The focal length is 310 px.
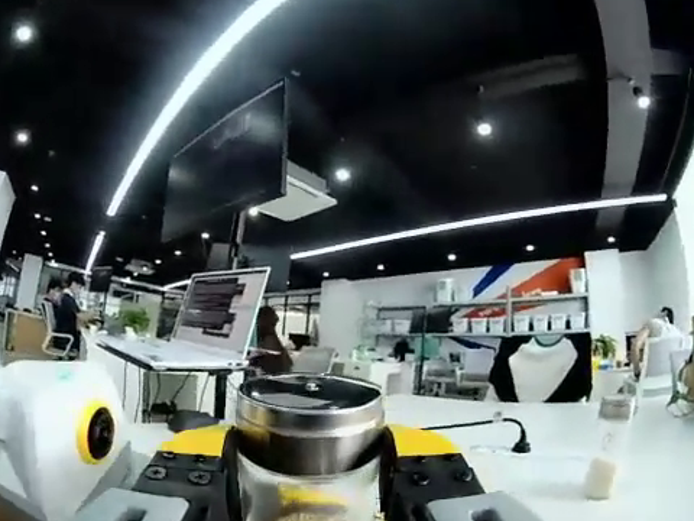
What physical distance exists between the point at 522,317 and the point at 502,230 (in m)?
1.448

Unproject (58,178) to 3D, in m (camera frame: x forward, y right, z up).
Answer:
(2.989, -4.341, 1.448)

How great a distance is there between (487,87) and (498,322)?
364.7 centimetres

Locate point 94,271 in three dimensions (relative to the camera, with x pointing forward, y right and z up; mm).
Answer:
(3200, -3504, -60)

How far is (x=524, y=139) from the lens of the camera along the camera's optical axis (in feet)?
8.598

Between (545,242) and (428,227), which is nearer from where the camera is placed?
(428,227)

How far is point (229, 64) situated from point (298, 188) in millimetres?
1503

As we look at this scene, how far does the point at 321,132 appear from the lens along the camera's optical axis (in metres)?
2.963

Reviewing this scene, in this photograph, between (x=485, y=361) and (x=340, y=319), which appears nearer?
(x=485, y=361)

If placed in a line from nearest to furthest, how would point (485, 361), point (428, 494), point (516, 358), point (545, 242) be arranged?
point (428, 494)
point (516, 358)
point (485, 361)
point (545, 242)

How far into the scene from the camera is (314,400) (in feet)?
0.302

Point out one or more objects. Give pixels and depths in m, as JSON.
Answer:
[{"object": "steel cap", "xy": [310, 421], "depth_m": 0.079}]

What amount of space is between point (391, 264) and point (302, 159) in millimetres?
3326

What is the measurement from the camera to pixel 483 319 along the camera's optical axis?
475.7 cm

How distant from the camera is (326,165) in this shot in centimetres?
348.4

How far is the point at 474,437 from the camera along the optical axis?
514 mm

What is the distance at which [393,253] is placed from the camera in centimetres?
580.4

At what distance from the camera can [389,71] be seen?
2.231 metres
